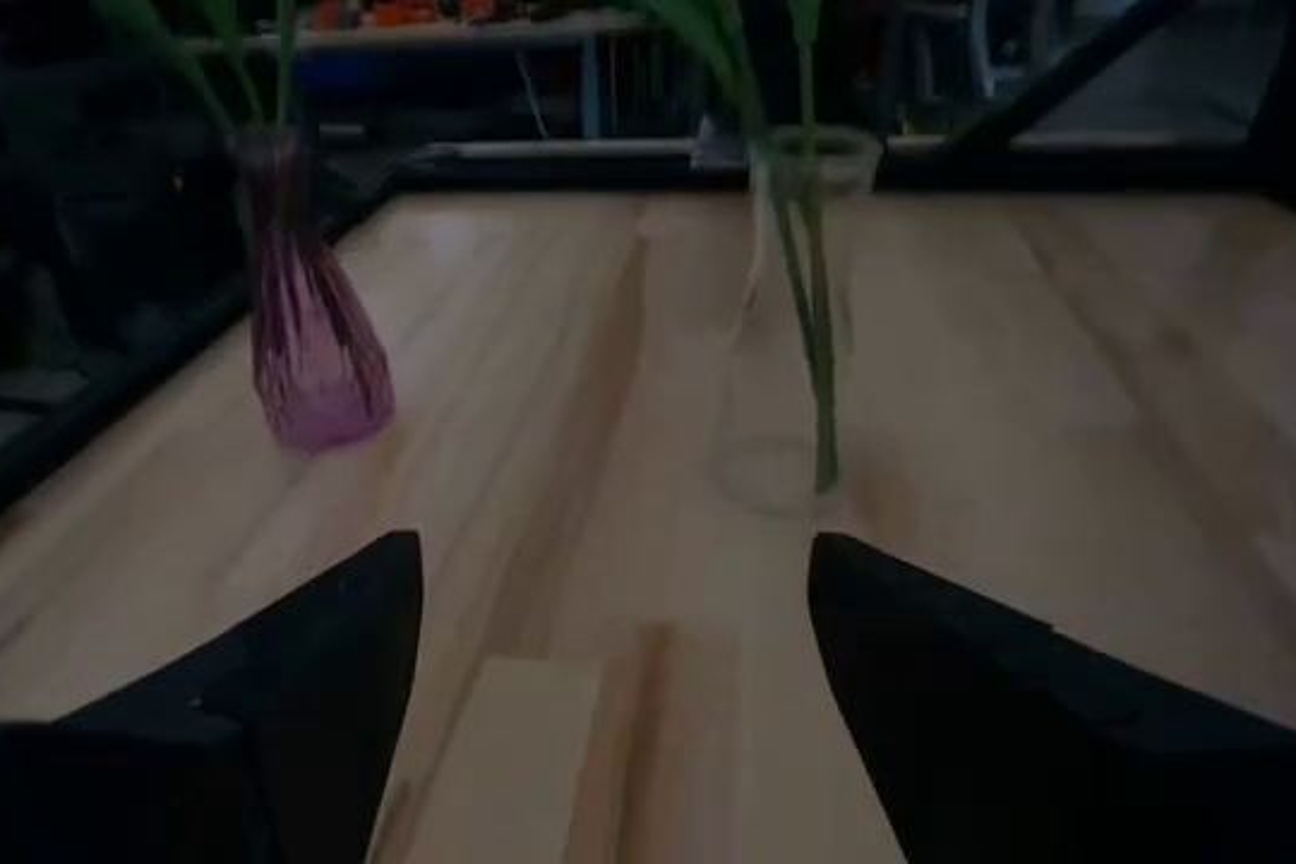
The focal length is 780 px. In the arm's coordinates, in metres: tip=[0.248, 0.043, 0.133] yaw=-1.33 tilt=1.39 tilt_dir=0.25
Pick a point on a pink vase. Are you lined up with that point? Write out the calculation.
Pink vase: pixel (315, 337)
Spot straight below the gripper: below the picture
Error right in the picture ≈ -0.130 m
Error up in the picture ≈ 0.270 m
Picture right, in the arm's axes = (cos(yaw), sin(yaw)) = (cos(-1.33), sin(-1.33)) = (0.238, -0.971)
Picture up, in the arm's axes = (-sin(yaw), cos(yaw)) = (0.971, 0.238)
Move = error right × picture right + error up × picture up = -0.130 × (0.238, -0.971) + 0.270 × (0.971, 0.238) = (0.231, 0.190) m
New position = tip + move = (0.248, 0.043) + (0.231, 0.190) = (0.479, 0.233) m
Distance to move = √(0.231² + 0.190²) = 0.299 m
Lined up (within 0.02 m)? 0.299 ≥ 0.02, so no
